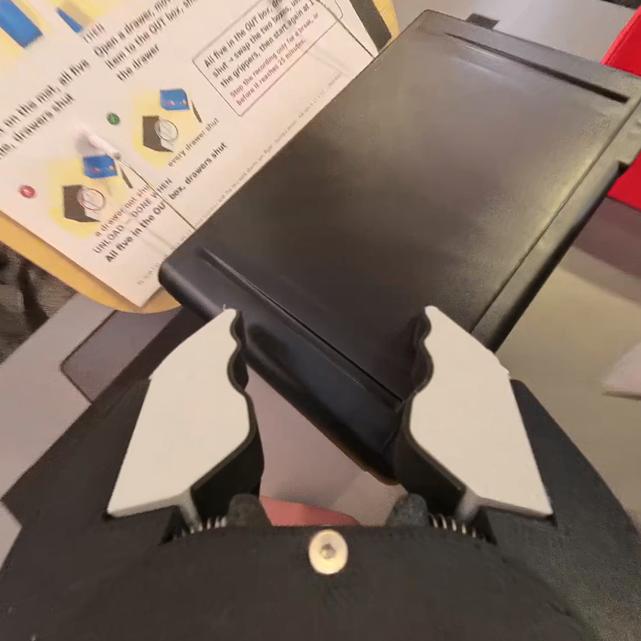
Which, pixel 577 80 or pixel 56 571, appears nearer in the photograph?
pixel 56 571

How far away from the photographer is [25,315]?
1.268 m

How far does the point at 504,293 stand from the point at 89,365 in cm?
45.1

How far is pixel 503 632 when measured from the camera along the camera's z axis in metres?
0.039

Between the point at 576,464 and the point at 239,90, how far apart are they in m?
0.274

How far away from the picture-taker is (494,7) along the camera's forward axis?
21.41 inches

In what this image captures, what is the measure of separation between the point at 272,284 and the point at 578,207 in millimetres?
155

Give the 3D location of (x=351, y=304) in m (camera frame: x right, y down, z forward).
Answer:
(0.015, -0.007, 0.149)

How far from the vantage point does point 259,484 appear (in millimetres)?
320

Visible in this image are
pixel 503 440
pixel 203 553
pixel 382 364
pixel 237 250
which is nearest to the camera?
pixel 203 553

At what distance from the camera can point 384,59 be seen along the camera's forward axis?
0.680 feet

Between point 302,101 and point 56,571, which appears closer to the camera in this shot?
point 56,571

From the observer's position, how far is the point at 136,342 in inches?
15.64

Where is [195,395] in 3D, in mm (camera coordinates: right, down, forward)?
(-33, 20, 83)

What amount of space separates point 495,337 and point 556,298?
0.962 feet

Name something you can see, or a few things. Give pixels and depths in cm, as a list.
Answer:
- printed instruction sheet (150, 93): 20.3 cm
- black cabinet (421, 211): 16.2 cm
- wooden board (36, 243): 18.6 cm

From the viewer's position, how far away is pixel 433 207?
0.163m

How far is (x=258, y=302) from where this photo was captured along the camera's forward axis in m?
0.155
